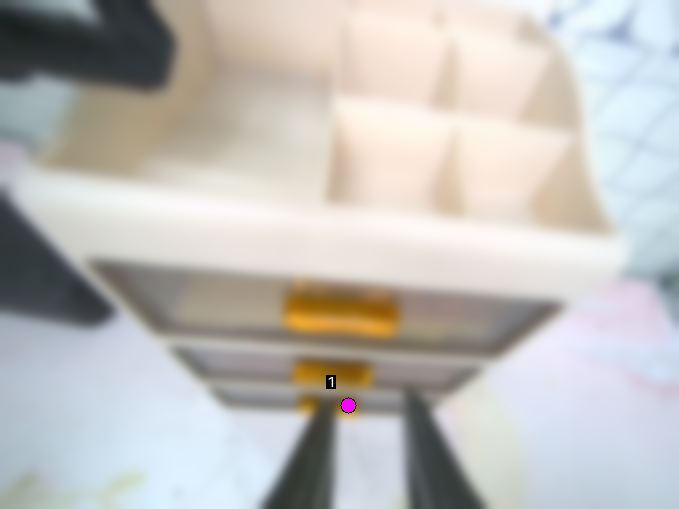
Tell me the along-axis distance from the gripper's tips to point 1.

90 millimeters.

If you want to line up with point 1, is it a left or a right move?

Left.

